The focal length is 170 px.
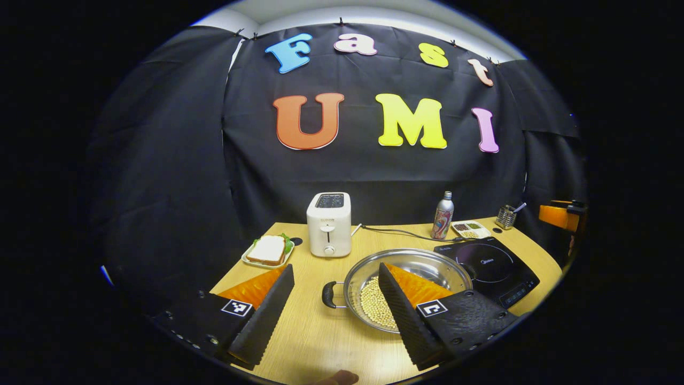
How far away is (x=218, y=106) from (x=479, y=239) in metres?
1.17

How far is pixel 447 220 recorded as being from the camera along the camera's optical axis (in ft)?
1.55

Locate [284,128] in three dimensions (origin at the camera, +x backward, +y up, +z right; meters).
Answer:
(-0.629, 0.316, -0.233)

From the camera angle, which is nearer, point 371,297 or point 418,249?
point 371,297

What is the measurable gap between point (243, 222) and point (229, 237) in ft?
0.36

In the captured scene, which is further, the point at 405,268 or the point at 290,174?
the point at 290,174

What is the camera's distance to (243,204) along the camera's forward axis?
682 mm

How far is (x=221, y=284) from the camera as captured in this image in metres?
0.29

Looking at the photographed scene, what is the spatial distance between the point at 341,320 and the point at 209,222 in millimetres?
614

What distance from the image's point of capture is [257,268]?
38.2 centimetres

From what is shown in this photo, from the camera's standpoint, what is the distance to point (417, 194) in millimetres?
724

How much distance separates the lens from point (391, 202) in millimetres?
733

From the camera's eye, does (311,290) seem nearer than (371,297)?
No

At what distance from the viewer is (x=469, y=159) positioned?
0.66 metres

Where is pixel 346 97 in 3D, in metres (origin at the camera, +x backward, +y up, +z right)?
(-0.611, 0.472, 0.024)

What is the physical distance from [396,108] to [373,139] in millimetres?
209

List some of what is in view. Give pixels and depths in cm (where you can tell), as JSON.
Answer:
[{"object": "pot", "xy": [378, 302], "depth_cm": 27.3}, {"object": "induction cooktop", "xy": [494, 270]}, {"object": "tabletop", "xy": [320, 331]}]

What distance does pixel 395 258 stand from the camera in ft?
1.17
